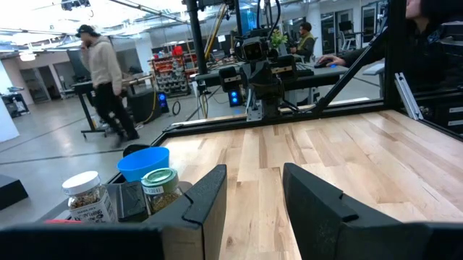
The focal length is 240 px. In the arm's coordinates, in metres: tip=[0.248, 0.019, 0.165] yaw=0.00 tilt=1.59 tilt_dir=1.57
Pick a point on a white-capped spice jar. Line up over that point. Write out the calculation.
White-capped spice jar: pixel (89, 202)
Going straight down, the gripper lands: below the picture
Error right in the picture ≈ -0.231 m
Error up in the picture ≈ 0.171 m
Picture right, in the arm's axes = (cos(yaw), sin(yaw)) = (cos(0.00), sin(0.00)) = (1.000, 0.000)
Picture up, in the arm's axes = (-sin(yaw), cos(yaw)) = (0.000, 1.000)
Move = error right × picture right + error up × picture up = -0.231 × (1.000, 0.000) + 0.171 × (0.000, 1.000) = (-0.231, 0.171) m
Goal = tip + move = (0.248, 0.019) + (-0.231, 0.171) = (0.017, 0.190) m
Length of the move = √((-0.231)² + 0.171²) = 0.287 m
Lined up to begin with (within 0.02 m)? 0.287 ≥ 0.02, so no
